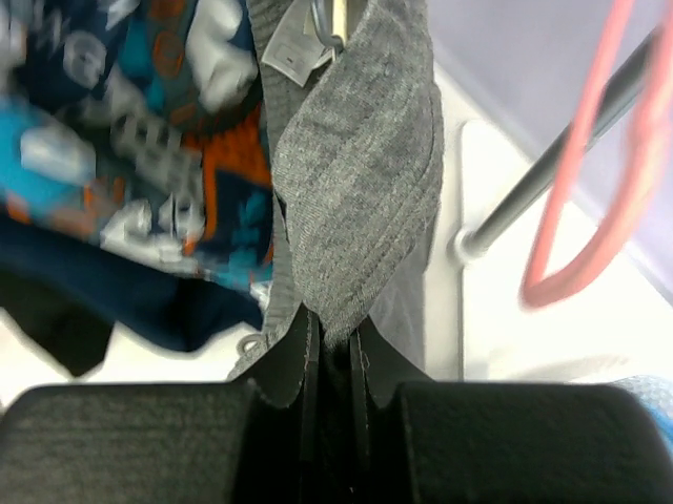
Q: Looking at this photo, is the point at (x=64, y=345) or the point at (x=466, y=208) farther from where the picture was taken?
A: the point at (x=466, y=208)
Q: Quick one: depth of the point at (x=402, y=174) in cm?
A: approx. 12.3 cm
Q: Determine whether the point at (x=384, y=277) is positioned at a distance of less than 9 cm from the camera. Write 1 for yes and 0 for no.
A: 0
